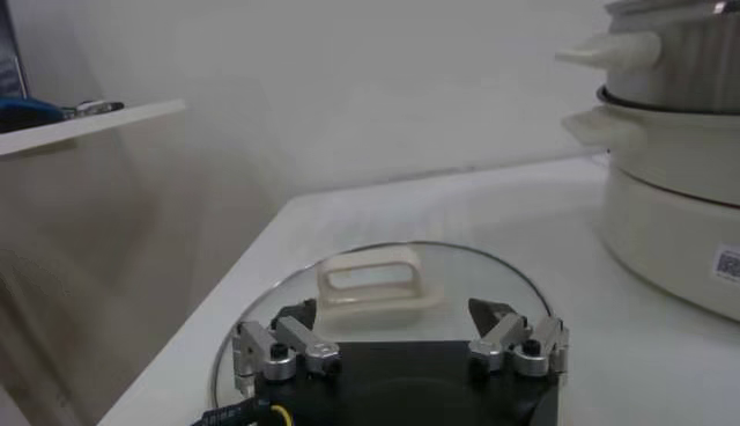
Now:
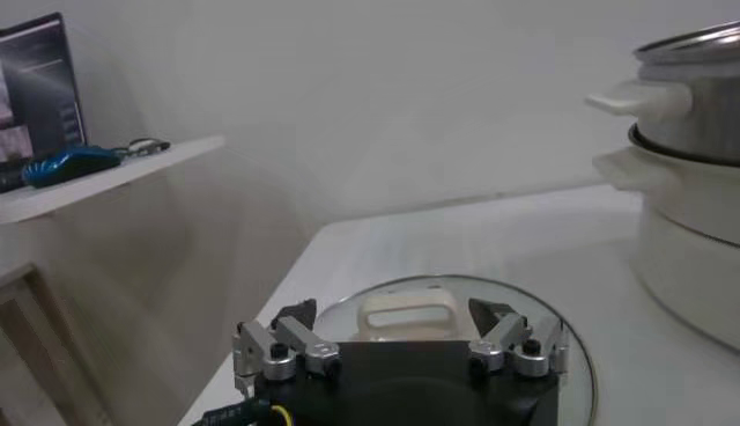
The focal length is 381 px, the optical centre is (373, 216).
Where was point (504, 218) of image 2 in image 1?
[475, 189]
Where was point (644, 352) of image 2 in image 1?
[606, 310]
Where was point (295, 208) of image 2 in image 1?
[262, 180]
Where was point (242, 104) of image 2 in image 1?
[205, 68]
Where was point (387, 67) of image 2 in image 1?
[358, 32]
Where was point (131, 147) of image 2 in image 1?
[79, 107]
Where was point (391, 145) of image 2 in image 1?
[362, 114]
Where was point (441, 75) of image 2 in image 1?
[413, 42]
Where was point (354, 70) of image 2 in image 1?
[324, 33]
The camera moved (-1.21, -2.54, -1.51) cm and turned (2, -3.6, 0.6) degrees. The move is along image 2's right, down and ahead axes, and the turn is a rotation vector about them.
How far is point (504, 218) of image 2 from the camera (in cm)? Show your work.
Same point in image 1: (475, 189)
Lens distortion: small
Without the rotation = (475, 189) rotated by (-2, 3.6, -0.6) degrees = (501, 201)
Disparity in y = 201 − 218 = -17 px
Pixels from centre = 201 − 216 = -15 px
Depth = (focal length × move down − pixels from centre × move ahead) / disparity = (381 × (-2.54) − (-15) × (-1.51)) / (-17) = (-967.74 − 22.65) / (-17) = -990.39 / (-17) = 58.3 cm
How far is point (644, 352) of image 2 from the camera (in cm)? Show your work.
Same point in image 1: (606, 310)
Lens distortion: small
Without the rotation = (606, 310) rotated by (-2, 3.6, -0.6) degrees = (644, 326)
Disparity in y = 326 − 352 = -26 px
Pixels from centre = 326 − 216 = 110 px
Depth = (focal length × move down − pixels from centre × move ahead) / disparity = (381 × (-2.54) − 110 × (-1.51)) / (-26) = (-967.74 − (-166.1)) / (-26) = -801.64 / (-26) = 30.8 cm
